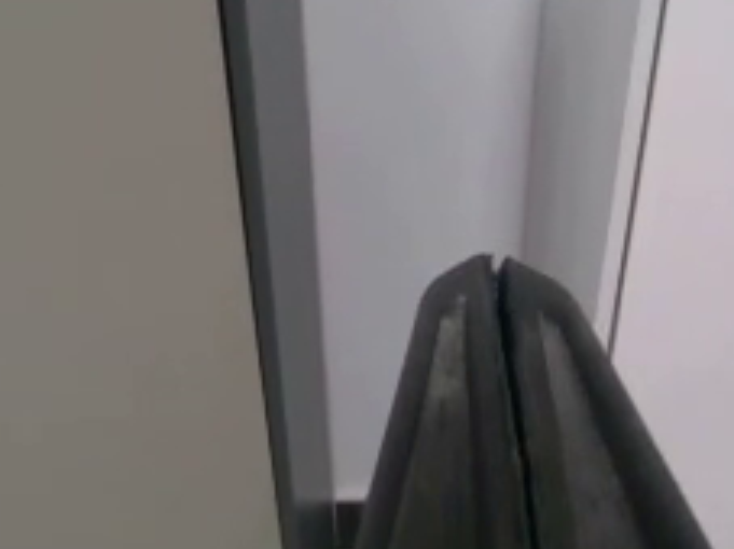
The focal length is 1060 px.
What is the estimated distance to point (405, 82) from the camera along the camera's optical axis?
2.901 feet

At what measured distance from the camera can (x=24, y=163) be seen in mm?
596

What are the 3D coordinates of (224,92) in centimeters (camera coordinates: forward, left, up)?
(57.4, 7.5, 9.7)

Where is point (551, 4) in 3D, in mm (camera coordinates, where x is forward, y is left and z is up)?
(803, -139, 202)

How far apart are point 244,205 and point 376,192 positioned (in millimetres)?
338

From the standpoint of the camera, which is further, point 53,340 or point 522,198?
point 522,198

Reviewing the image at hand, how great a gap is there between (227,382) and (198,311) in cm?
5.8

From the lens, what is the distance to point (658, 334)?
653 mm

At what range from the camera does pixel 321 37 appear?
0.865 meters

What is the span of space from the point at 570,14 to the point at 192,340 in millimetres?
337

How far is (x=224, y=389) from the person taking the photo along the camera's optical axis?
68.5 cm

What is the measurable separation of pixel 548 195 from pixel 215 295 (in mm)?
301

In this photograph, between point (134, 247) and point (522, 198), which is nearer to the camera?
point (134, 247)

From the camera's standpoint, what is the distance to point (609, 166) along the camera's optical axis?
23.91 inches

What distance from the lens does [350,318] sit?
1019mm

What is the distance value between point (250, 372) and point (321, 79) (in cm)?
30.5

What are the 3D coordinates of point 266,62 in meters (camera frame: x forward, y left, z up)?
(0.623, 0.057, 0.122)

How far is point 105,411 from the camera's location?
696 mm

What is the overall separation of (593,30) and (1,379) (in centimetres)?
43.1

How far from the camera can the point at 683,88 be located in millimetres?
564

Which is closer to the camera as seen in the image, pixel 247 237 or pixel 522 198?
pixel 247 237
